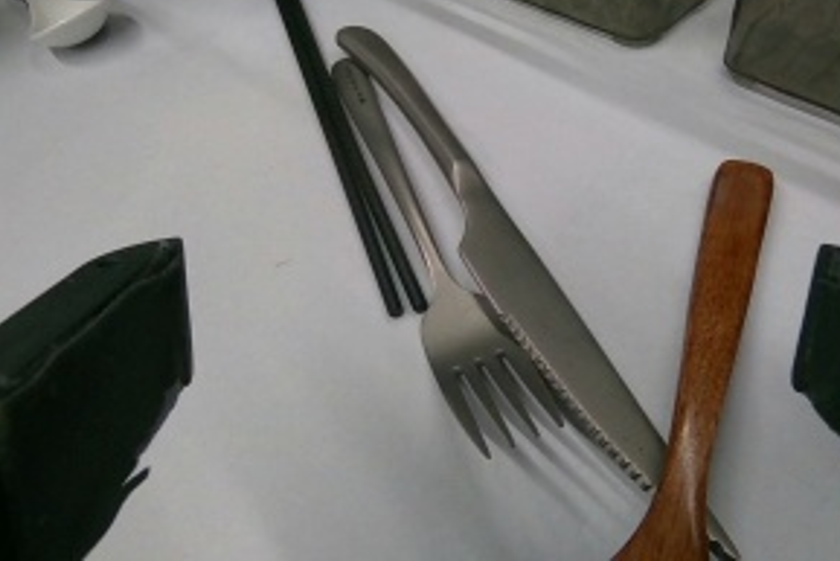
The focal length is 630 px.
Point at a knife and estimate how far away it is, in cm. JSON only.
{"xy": [544, 324], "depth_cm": 16.4}
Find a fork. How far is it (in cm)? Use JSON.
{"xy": [475, 358], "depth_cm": 16.4}
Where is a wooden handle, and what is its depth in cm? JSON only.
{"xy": [710, 306], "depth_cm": 15.7}
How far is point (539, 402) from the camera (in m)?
0.15
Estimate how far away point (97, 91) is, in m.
0.30
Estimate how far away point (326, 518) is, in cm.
14.7
